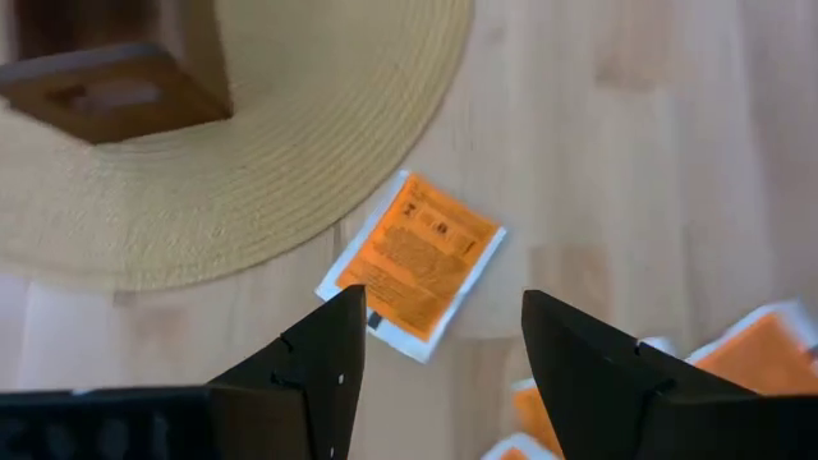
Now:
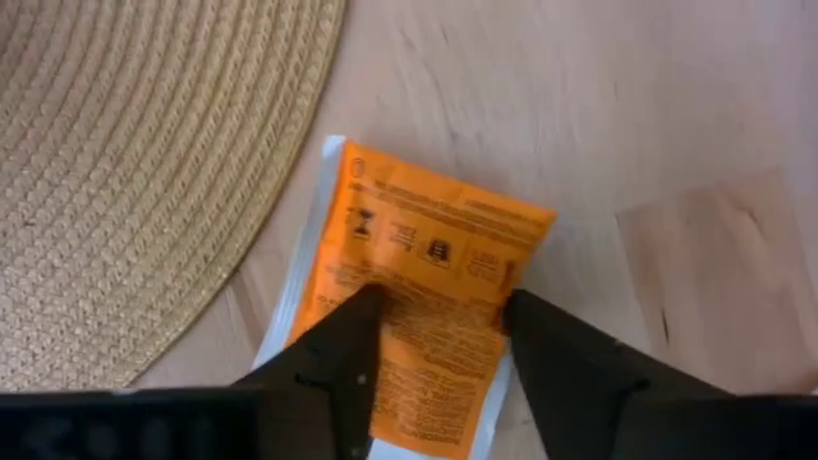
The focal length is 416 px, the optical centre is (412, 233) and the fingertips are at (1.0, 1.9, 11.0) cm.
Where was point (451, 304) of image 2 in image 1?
[440, 254]
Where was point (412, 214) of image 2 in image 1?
[433, 210]
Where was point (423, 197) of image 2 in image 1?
[441, 205]
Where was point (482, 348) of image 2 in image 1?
[447, 286]
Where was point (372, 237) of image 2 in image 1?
[411, 216]
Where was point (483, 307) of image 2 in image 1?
[454, 260]
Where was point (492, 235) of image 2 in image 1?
[467, 228]
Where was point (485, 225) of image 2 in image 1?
[465, 223]
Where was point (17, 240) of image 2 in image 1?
[236, 174]
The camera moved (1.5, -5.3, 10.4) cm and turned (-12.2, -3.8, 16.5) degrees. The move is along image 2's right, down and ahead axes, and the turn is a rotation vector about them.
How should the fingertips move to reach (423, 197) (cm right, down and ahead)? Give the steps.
Same point in image 1: (441, 205)
Lens distortion: small
With the camera's turn undone = (441, 205) rotated by (12.2, 3.8, -16.5) degrees = (448, 102)
Shift in y = 102 - 197 = -95 px
Pixels from centre = 102 - 233 = -131 px
Depth = (focal length * move down - pixels from centre * move ahead) / shift = (416 * (-5.3) - (-131) * 10.4) / (-95) = (-2204.8 - (-1362.4)) / (-95) = -842.4 / (-95) = 8.9 cm
Right of the camera = (x - centre x) * depth / focal length = (423 - 412) * 8.9 / 416 = 0.2 cm
Down from the camera = (y - centre y) * depth / focal length = (197 - 233) * 8.9 / 416 = -0.8 cm
Offset = (right, down, depth) - fingertips = (0.2, -0.8, 8.9) - (1.0, 1.9, 11.0) = (-0.8, -2.7, -2.1) cm
Between the fingers? no
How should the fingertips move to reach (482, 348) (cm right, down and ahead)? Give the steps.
Same point in image 1: (447, 286)
Lens distortion: small
With the camera's turn undone = (447, 286) rotated by (12.2, 3.8, -16.5) degrees = (476, 182)
Shift in y = 182 - 348 = -166 px
Pixels from centre = 182 - 233 = -51 px
Depth = (focal length * move down - pixels from centre * move ahead) / shift = (416 * (-5.3) - (-51) * 10.4) / (-166) = (-2204.8 - (-530.4)) / (-166) = -1674.4 / (-166) = 10.1 cm
Right of the camera = (x - centre x) * depth / focal length = (482 - 412) * 10.1 / 416 = 1.7 cm
Down from the camera = (y - centre y) * depth / focal length = (348 - 233) * 10.1 / 416 = 2.8 cm
Offset = (right, down, depth) - fingertips = (1.7, 2.8, 10.1) - (1.0, 1.9, 11.0) = (0.7, 0.9, -0.9) cm
Between the fingers? yes
